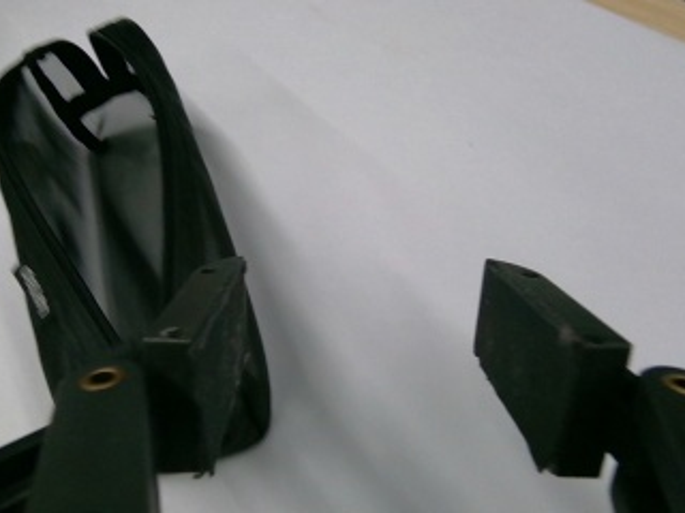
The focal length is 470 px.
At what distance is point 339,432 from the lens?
0.182 metres

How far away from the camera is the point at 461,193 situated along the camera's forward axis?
0.813ft

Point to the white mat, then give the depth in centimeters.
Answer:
[461, 150], 26.4 centimeters

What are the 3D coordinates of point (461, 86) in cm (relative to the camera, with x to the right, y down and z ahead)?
(7.4, -10.6, 29.5)

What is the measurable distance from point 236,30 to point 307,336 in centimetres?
23.9

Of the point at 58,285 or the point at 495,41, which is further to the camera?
the point at 495,41

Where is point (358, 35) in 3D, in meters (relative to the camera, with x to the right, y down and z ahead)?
(0.011, -0.154, 0.324)

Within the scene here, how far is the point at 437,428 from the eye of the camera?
7.21 inches

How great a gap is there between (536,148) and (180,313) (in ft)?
0.799

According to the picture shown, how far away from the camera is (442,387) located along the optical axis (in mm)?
192

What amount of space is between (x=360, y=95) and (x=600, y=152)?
0.461 ft

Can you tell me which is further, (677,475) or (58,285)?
(58,285)

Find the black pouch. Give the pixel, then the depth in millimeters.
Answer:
(125, 234), 228 millimeters

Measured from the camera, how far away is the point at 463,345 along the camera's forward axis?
0.202 meters

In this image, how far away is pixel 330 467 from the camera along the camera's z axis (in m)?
0.175

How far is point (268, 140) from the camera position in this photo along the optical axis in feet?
0.879

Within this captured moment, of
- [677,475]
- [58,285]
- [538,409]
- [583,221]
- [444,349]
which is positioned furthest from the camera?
[583,221]

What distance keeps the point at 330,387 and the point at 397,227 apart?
0.287 feet

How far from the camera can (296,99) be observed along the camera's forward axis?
28.7 cm
